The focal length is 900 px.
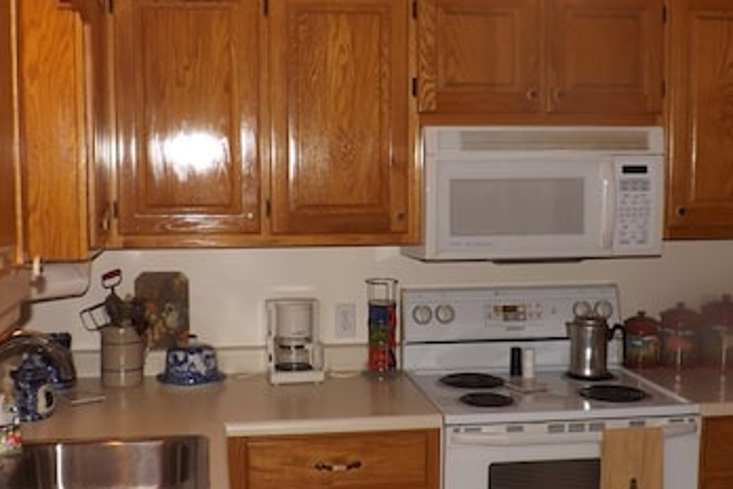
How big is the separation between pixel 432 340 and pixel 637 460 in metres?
0.79

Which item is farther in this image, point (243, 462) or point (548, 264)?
point (548, 264)

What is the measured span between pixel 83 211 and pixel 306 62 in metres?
0.90

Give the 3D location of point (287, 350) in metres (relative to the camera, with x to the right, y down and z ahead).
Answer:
(-0.26, 0.35, 2.93)

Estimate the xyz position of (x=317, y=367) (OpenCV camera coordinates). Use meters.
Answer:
(-0.16, 0.41, 2.96)

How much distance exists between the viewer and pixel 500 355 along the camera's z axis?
123 inches

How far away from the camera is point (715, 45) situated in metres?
2.93

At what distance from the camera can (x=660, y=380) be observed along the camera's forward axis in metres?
2.95

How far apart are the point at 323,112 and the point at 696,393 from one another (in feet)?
4.69

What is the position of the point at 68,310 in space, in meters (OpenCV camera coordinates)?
(-1.00, 0.22, 2.98)

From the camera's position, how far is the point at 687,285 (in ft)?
10.9

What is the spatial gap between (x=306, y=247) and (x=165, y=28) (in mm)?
835

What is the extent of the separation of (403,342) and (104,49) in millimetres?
1335

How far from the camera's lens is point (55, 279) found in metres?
2.21

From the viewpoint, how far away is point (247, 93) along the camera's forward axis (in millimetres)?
2725

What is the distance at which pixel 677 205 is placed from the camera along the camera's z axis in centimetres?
292

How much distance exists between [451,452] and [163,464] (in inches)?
31.6

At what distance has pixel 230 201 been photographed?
9.00 feet

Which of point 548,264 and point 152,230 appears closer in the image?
point 152,230

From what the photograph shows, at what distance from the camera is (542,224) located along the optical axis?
9.30ft
